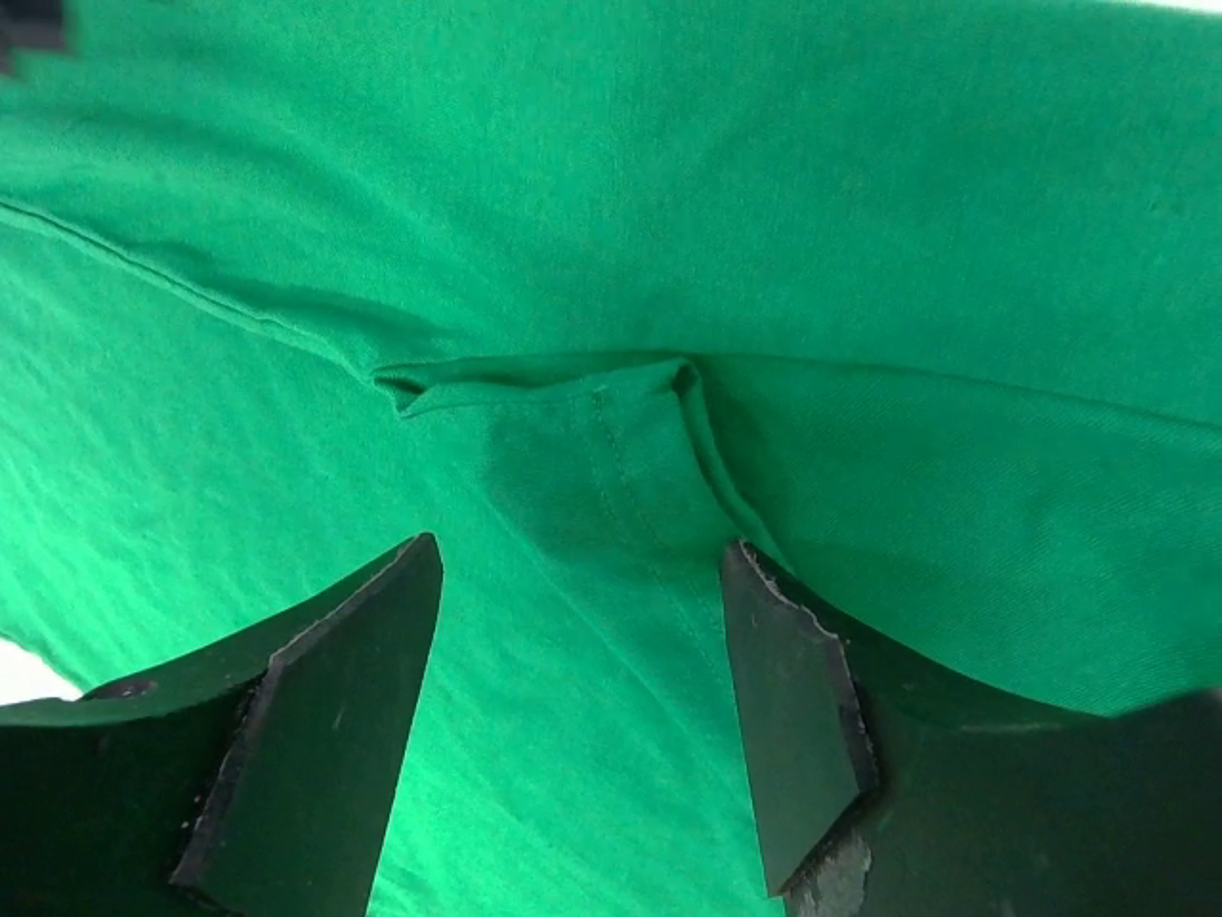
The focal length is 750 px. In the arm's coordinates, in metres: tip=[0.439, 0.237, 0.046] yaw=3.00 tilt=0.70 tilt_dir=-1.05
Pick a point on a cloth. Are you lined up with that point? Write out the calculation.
Cloth: pixel (583, 291)
Where the gripper would land if lowered straight down: (608, 530)
Gap right in the picture ≈ -0.009 m
Gap up in the picture ≈ 0.048 m
Picture right, in the arm's axes = (cos(yaw), sin(yaw)) = (cos(3.00), sin(3.00)) = (-0.990, 0.141)
Picture up, in the arm's axes = (-sin(yaw), cos(yaw)) = (-0.141, -0.990)
Move = gap right × picture right + gap up × picture up = -0.009 × (-0.990, 0.141) + 0.048 × (-0.141, -0.990) = (0.002, -0.049) m
New position = tip + move = (0.439, 0.237) + (0.002, -0.049) = (0.441, 0.188) m
Length of the move = √(0.002² + (-0.049)²) = 0.049 m
Lined up (within 0.02 m)? 0.049 ≥ 0.02, so no
